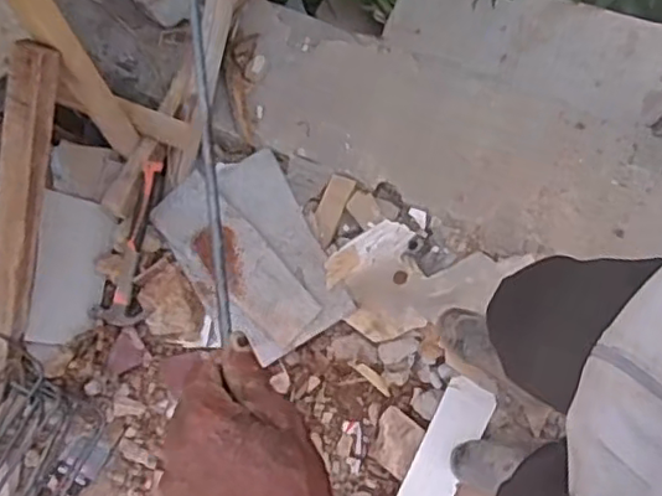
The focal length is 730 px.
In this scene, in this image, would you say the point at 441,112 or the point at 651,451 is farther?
the point at 441,112

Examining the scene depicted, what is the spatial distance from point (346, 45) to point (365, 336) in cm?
65.6

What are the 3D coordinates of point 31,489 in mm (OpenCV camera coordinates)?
(-554, 448, 1360)

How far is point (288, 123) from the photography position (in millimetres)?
1582

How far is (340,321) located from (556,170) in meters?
0.559

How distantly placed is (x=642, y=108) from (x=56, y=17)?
57.83 inches

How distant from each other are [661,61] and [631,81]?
0.277ft

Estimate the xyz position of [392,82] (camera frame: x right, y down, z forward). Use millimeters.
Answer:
(139, -369, 1633)

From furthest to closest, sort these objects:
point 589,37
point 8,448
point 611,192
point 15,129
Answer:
point 589,37
point 611,192
point 8,448
point 15,129

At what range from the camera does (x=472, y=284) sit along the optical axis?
57.84 inches

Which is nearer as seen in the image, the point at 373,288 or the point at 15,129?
the point at 15,129

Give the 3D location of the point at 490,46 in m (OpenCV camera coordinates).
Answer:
(0.431, -0.542, 1.963)

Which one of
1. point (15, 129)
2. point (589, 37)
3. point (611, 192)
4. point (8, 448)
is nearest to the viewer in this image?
point (15, 129)

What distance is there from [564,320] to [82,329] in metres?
0.988

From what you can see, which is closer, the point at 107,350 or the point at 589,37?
the point at 107,350

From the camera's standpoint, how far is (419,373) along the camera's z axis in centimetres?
145.1

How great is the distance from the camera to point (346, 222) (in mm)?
1534

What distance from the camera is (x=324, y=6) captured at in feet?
6.548

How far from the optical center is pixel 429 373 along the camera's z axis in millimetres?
1444

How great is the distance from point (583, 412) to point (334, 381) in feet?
3.356

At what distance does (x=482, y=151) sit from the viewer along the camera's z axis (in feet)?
5.137

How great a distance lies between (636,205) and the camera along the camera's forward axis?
1505 mm

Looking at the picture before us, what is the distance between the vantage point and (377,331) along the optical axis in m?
1.450
